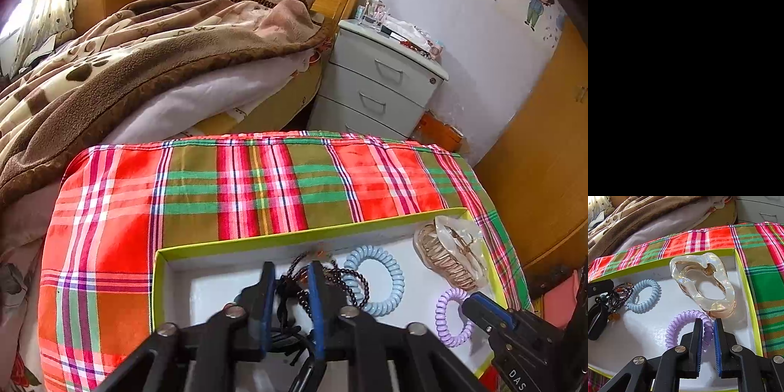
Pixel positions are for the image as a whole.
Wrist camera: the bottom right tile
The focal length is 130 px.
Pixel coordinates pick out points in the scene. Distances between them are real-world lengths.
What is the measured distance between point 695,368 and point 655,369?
0.023 m

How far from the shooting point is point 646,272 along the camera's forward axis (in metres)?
0.196

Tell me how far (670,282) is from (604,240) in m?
0.435

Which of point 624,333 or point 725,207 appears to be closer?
point 624,333

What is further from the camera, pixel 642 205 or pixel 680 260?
pixel 642 205

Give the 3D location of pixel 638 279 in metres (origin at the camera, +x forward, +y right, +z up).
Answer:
(0.208, -0.078, 0.022)

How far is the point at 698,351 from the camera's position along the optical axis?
79 millimetres

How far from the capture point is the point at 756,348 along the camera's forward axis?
88 millimetres

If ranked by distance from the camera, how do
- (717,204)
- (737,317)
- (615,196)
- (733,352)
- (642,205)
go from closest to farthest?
(733,352) → (737,317) → (717,204) → (642,205) → (615,196)

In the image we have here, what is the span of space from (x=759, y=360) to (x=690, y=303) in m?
0.107

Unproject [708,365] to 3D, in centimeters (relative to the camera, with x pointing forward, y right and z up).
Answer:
(11.3, 1.9, -6.8)

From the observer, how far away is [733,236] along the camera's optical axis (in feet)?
0.704

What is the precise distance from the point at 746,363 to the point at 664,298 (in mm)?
135

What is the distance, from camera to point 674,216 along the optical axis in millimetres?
473

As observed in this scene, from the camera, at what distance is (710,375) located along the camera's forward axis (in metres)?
0.106

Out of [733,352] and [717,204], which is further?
[717,204]

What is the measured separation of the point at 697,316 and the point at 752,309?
60 millimetres

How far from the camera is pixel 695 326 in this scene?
10.7 cm

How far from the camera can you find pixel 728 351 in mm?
74

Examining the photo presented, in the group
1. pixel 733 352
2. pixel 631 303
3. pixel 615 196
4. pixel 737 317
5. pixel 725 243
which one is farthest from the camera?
pixel 615 196

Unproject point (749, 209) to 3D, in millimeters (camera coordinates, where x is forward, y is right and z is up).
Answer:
(587, 343, 480)

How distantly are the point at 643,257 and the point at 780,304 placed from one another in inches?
9.77

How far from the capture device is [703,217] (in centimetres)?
56.5
